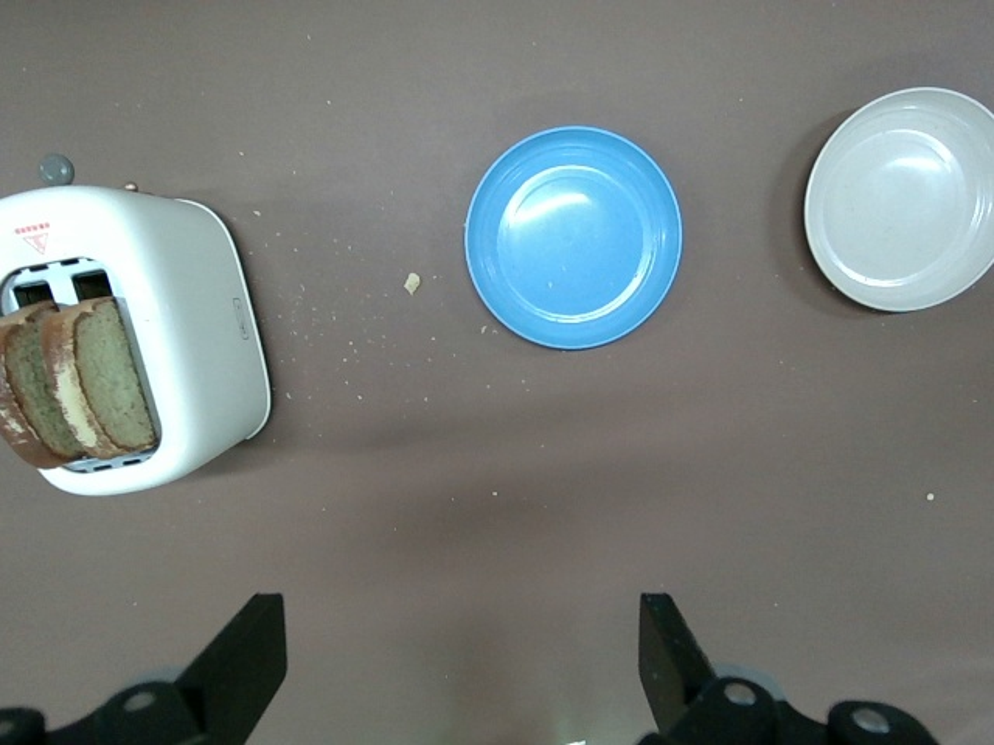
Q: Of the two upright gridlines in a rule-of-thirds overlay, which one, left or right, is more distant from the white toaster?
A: right
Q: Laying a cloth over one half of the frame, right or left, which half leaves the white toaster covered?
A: left
